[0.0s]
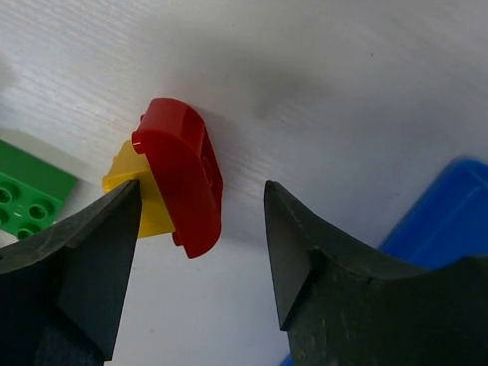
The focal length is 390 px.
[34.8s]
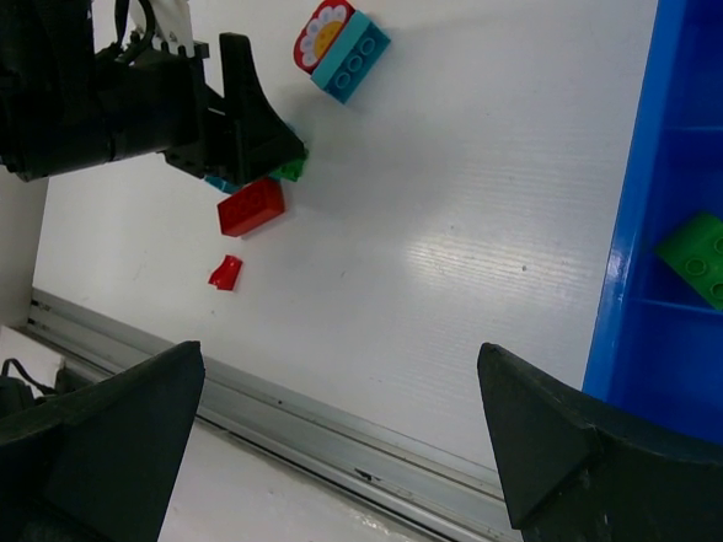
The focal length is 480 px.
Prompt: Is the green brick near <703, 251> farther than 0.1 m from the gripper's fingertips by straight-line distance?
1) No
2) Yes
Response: 2) Yes

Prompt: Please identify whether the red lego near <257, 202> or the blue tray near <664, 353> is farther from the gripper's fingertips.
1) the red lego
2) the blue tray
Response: 1) the red lego

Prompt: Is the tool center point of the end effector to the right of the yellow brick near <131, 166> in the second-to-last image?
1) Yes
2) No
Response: 1) Yes

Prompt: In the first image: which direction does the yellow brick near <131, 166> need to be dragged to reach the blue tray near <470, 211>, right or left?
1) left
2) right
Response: 2) right

